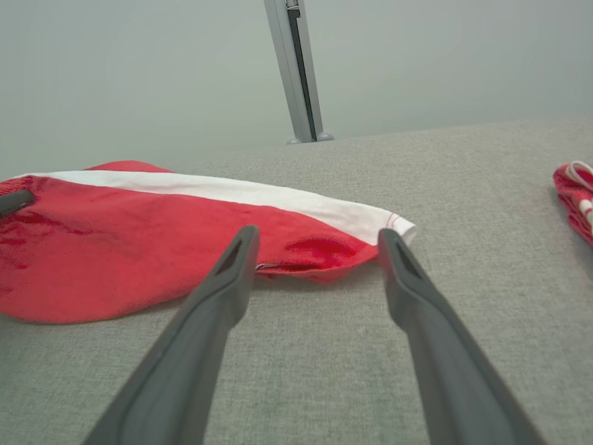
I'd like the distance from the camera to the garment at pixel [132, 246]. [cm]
Approximately 21.2 centimetres
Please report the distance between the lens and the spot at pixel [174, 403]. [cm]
Approximately 5.8 centimetres
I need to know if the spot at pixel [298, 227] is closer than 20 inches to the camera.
Yes
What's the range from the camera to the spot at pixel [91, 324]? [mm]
Approximately 201 millimetres
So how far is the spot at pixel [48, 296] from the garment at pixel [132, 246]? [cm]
Approximately 7.0 centimetres
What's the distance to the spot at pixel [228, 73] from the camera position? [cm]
Approximately 60.0 centimetres
